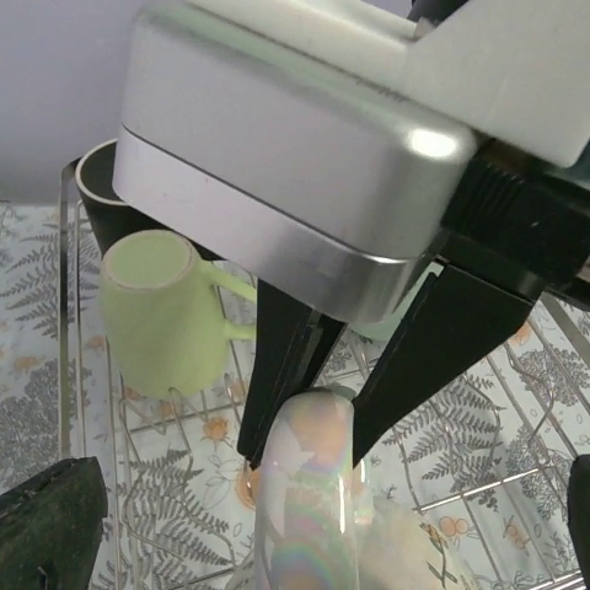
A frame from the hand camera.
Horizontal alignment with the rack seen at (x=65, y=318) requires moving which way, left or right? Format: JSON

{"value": "left"}

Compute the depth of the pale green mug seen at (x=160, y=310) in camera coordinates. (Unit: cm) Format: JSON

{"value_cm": 34.6}

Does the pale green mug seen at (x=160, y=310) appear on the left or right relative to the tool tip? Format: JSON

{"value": "left"}

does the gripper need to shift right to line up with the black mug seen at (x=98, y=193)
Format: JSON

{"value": false}

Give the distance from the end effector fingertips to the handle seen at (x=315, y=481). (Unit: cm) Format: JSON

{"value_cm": 1.5}

